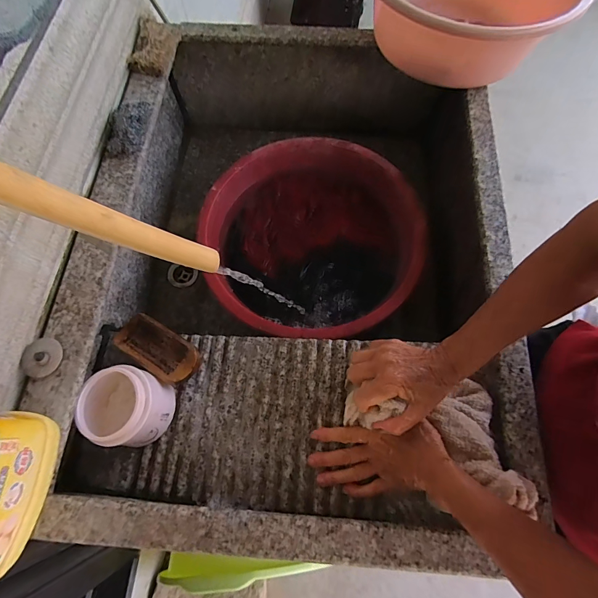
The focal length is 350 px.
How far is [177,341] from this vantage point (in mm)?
488

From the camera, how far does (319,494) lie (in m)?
0.423

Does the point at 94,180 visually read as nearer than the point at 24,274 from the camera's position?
No

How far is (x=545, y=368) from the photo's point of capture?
0.425m

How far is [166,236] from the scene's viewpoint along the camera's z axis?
0.271m

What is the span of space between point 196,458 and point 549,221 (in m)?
1.496

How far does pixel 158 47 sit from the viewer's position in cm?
56.7

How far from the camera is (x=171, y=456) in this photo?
1.545 feet

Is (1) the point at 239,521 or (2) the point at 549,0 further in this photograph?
(2) the point at 549,0

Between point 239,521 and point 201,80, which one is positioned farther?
point 201,80

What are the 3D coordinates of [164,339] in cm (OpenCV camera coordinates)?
(-18.9, 5.8, 49.6)

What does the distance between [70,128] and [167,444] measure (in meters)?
0.436

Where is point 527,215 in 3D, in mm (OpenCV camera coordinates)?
(872, -319, 1341)

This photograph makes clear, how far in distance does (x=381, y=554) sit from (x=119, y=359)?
1.434 feet

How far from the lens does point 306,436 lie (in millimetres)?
449

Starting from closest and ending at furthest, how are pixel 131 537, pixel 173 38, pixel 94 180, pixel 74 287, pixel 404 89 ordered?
pixel 131 537 < pixel 74 287 < pixel 94 180 < pixel 173 38 < pixel 404 89

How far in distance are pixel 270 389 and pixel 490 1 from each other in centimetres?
90.0

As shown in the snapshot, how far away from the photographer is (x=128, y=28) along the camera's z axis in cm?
56.6

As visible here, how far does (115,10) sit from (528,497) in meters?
0.830

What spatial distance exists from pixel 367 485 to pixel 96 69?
66.1 cm

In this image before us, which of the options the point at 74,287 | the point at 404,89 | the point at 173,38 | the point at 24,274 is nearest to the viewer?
the point at 24,274

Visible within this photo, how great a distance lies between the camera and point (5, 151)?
0.363m

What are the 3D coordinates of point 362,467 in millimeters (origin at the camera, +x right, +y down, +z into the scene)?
(74, 196, 409)
